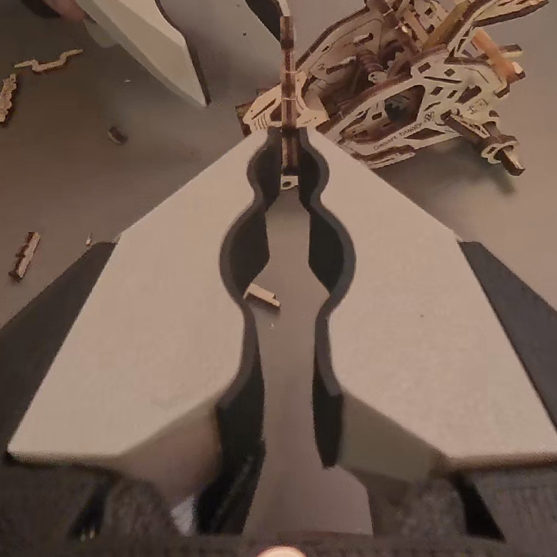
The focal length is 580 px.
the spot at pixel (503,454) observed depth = 6.8 centimeters
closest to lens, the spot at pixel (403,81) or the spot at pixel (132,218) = the spot at pixel (403,81)
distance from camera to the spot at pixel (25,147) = 24.5 centimeters
